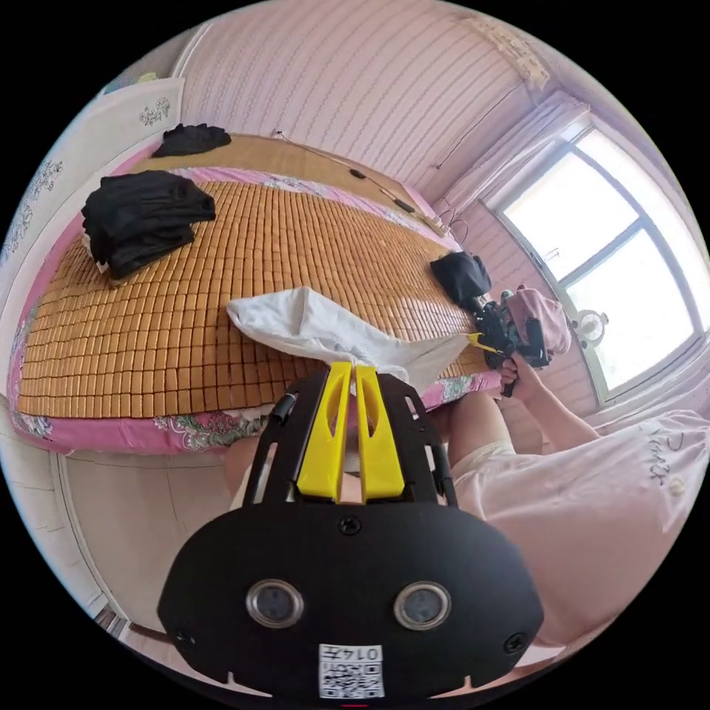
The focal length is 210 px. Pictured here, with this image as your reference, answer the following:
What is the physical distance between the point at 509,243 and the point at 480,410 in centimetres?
193.3

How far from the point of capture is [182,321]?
338mm

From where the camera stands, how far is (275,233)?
0.559m

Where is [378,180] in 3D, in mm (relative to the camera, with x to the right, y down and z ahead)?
(169, -1507, 1330)

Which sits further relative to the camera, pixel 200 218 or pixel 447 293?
pixel 447 293

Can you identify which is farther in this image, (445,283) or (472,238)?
(472,238)

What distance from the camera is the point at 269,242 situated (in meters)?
0.531

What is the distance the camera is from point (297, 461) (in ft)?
0.218

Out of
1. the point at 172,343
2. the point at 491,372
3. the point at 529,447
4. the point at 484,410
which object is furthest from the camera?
the point at 529,447

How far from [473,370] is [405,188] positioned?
1.920m

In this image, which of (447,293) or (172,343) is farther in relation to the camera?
(447,293)

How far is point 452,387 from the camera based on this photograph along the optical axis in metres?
0.676

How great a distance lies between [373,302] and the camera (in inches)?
24.89

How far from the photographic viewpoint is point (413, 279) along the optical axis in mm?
817

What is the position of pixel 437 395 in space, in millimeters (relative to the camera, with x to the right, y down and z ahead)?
(254, 106, 632)

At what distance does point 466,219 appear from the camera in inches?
72.30

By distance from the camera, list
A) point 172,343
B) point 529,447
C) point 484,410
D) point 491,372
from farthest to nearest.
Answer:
1. point 529,447
2. point 491,372
3. point 484,410
4. point 172,343

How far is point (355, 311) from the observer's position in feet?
1.892

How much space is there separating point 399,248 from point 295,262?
0.570 meters

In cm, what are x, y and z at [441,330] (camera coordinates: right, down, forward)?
(32.5, -12.0, 76.4)

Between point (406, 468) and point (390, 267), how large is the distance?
83.0cm

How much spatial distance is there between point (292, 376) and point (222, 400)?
0.147 m

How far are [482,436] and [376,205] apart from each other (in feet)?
4.196
